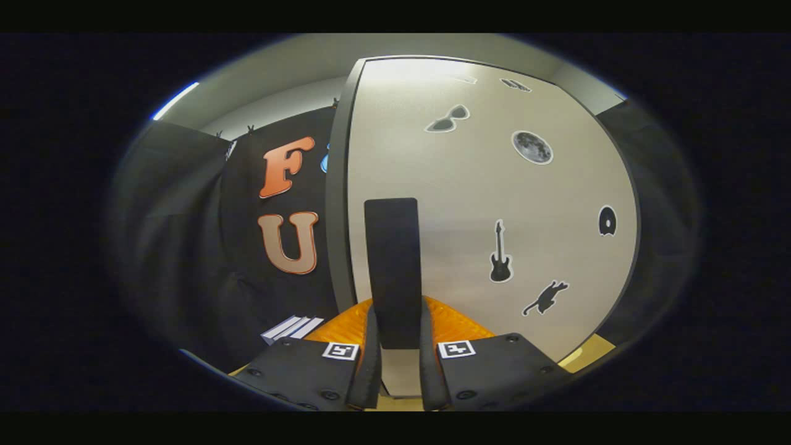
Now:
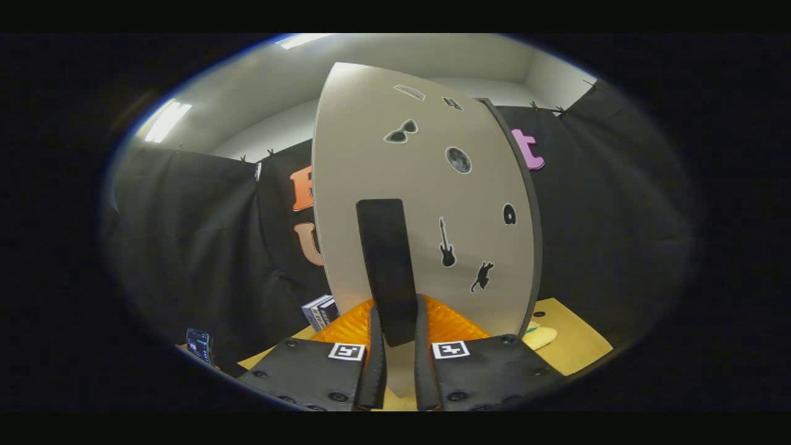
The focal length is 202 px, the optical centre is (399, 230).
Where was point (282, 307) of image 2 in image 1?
[242, 318]
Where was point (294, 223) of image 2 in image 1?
[259, 214]
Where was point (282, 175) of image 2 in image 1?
[256, 154]
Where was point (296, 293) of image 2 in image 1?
[259, 302]
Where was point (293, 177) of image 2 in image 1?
[267, 155]
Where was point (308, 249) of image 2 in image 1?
[272, 248]
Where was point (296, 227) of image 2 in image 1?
[261, 219]
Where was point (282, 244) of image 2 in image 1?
[243, 239]
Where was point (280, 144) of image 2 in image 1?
[264, 120]
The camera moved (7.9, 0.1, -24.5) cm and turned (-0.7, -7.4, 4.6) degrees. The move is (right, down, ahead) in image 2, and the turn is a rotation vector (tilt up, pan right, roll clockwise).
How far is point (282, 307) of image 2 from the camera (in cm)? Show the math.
Match in image 1: (242, 318)
Lens distortion: too large to triangulate
Depth ≈ 103.7 cm
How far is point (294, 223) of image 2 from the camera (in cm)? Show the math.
Match in image 1: (259, 214)
Lens distortion: too large to triangulate
Depth ≈ 107.7 cm
